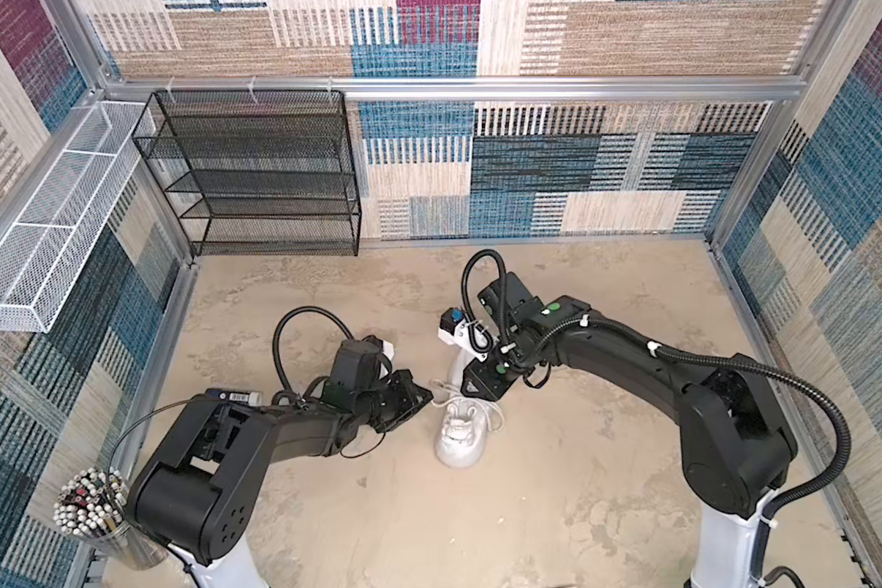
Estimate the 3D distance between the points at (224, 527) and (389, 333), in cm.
61.9
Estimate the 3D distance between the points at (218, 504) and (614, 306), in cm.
84.6
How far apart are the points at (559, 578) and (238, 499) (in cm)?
52.6
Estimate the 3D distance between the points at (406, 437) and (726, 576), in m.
0.501
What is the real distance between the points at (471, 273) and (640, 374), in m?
0.324
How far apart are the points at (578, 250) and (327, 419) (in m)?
0.742
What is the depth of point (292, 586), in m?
0.800
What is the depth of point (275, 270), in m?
1.185
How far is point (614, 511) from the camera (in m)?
0.861
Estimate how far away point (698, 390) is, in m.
0.512
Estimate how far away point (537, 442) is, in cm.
93.3
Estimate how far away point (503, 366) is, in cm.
79.3
